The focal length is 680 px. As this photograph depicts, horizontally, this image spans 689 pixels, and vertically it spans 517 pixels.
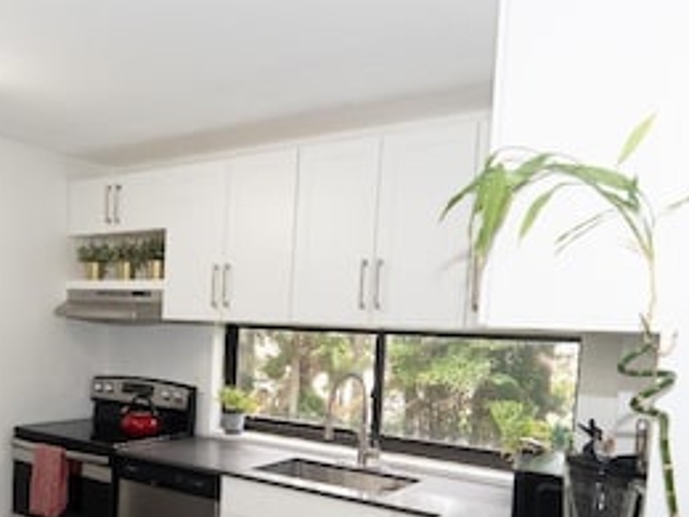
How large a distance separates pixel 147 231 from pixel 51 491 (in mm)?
1408

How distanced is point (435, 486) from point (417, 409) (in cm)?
48

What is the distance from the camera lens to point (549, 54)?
4.18 feet

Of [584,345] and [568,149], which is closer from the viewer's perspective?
[568,149]

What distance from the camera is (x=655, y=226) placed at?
114 cm

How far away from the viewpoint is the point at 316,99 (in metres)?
2.80

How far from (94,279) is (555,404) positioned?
239 centimetres

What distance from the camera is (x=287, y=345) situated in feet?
11.3

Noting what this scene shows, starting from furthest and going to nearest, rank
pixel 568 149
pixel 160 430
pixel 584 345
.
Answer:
pixel 160 430
pixel 584 345
pixel 568 149

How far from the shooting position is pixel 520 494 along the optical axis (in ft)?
5.62

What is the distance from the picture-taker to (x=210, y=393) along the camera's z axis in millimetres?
3455

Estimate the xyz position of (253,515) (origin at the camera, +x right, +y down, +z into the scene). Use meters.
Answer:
(-0.37, 1.05, 2.60)

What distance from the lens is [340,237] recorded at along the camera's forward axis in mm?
2904

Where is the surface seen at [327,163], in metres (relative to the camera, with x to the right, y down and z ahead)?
(-0.10, -0.38, 2.97)

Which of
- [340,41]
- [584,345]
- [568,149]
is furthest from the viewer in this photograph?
[584,345]

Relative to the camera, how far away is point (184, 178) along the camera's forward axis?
3.29 meters

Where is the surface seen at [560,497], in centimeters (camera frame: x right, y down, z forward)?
(51, 58, 165)

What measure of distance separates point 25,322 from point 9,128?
97cm

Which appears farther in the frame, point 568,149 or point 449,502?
point 449,502

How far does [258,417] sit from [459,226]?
1.53 metres

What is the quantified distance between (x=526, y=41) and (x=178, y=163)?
235 centimetres

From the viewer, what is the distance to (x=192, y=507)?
2.72 metres

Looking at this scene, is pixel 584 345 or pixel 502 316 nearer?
pixel 502 316
